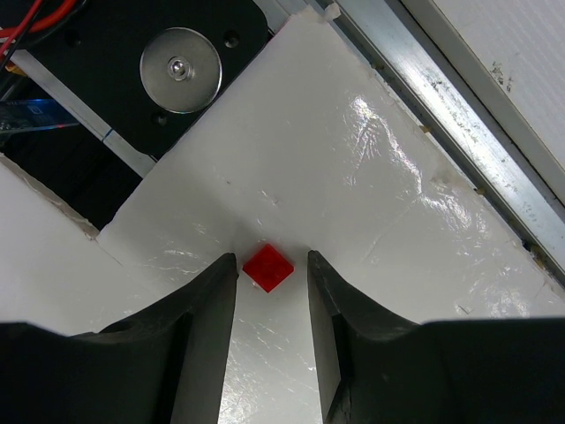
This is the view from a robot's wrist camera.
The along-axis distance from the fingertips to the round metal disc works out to 4 cm.
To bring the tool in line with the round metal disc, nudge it left.
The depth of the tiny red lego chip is 15 cm.
